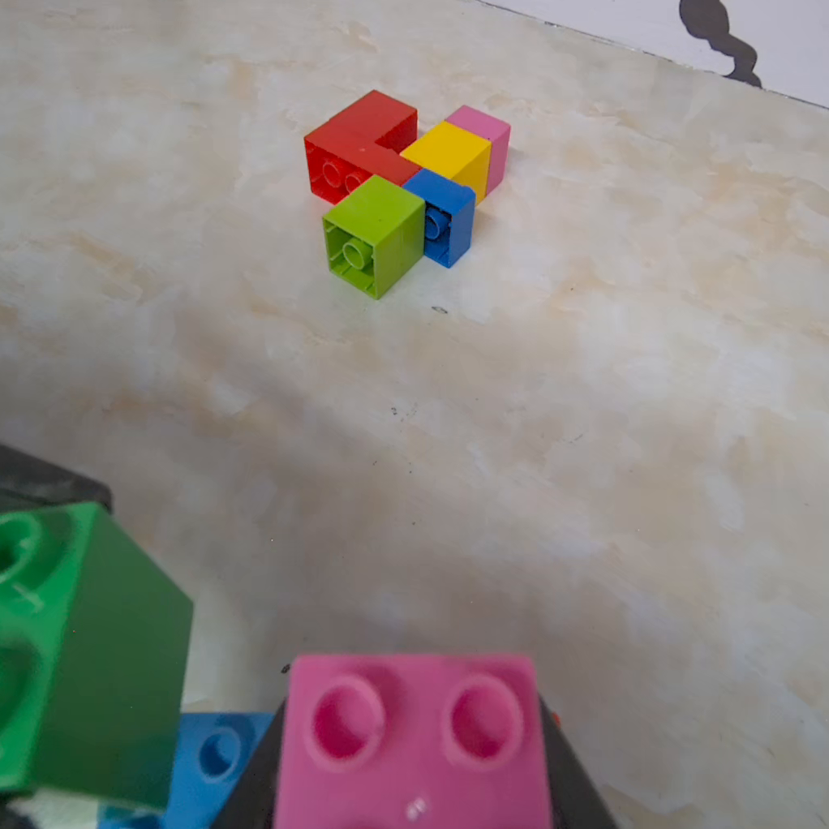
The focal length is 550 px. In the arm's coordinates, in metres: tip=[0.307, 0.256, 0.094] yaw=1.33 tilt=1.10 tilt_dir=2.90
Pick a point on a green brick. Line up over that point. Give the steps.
Green brick: at (376, 221)
Where the gripper would land: (416, 722)
Gap right in the image ≈ -0.021 m
Gap up in the image ≈ 0.197 m
Image right, in the arm's axes = (cos(yaw), sin(yaw)) = (cos(1.33), sin(1.33)) = (0.238, 0.971)
Image up, in the arm's axes = (-sin(yaw), cos(yaw)) = (-0.971, 0.238)
Move = gap right * image right + gap up * image up = -0.021 * (0.238, 0.971) + 0.197 * (-0.971, 0.238) = (-0.196, 0.026) m
New position = tip + move = (0.307, 0.256) + (-0.196, 0.026) = (0.111, 0.282) m
Length of the move = sqrt((-0.196)^2 + 0.026^2) = 0.198 m
Already lined up (within 0.02 m)? 0.198 >= 0.02, so no
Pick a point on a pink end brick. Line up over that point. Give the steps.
Pink end brick: at (414, 803)
Where the gripper would land: (416, 722)
Gap right in the image ≈ -0.001 m
Gap up in the image ≈ -0.013 m
Image right, in the arm's axes = (cos(yaw), sin(yaw)) = (cos(1.33), sin(1.33)) = (0.238, 0.971)
Image up, in the arm's axes = (-sin(yaw), cos(yaw)) = (-0.971, 0.238)
Move = gap right * image right + gap up * image up = -0.001 * (0.238, 0.971) + (-0.013) * (-0.971, 0.238) = (0.012, -0.004) m
New position = tip + move = (0.307, 0.256) + (0.012, -0.004) = (0.319, 0.252) m
Length of the move = sqrt(0.012^2 + (-0.004)^2) = 0.013 m
Already lined up (within 0.02 m)? 0.013 < 0.02, so yes
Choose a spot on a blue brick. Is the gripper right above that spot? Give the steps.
Blue brick: at (452, 198)
Where the gripper would land: (416, 722)
Gap right in the image ≈ 0.014 m
Gap up in the image ≈ 0.214 m
Image right, in the arm's axes = (cos(yaw), sin(yaw)) = (cos(1.33), sin(1.33)) = (0.238, 0.971)
Image up, in the arm's axes = (-sin(yaw), cos(yaw)) = (-0.971, 0.238)
Move = gap right * image right + gap up * image up = 0.014 * (0.238, 0.971) + 0.214 * (-0.971, 0.238) = (-0.204, 0.065) m
New position = tip + move = (0.307, 0.256) + (-0.204, 0.065) = (0.103, 0.321) m
Length of the move = sqrt((-0.204)^2 + 0.065^2) = 0.214 m
Lined up (within 0.02 m)? 0.214 >= 0.02, so no
